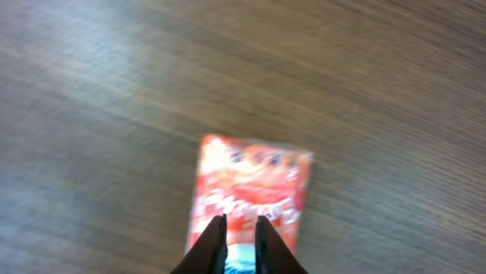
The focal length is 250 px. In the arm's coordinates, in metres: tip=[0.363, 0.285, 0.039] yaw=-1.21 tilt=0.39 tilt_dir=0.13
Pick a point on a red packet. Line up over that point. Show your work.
Red packet: pixel (252, 171)
Where the gripper would land: (235, 205)
Gap right in the image ~ 0.009 m
Gap up in the image ~ 0.017 m
Image right, in the arm's axes = (cos(yaw), sin(yaw)) = (cos(-1.21), sin(-1.21)) = (0.353, -0.936)
Image up, in the arm's axes = (-sin(yaw), cos(yaw)) = (0.936, 0.353)
Move = gap right * image right + gap up * image up = 0.009 * (0.353, -0.936) + 0.017 * (0.936, 0.353) = (0.019, -0.002) m
New position = tip + move = (0.363, 0.285) + (0.019, -0.002) = (0.382, 0.283) m
Length of the move = sqrt(0.019**2 + (-0.002)**2) = 0.019 m
Lined up to begin with (within 0.02 m)? 0.019 < 0.02, so yes
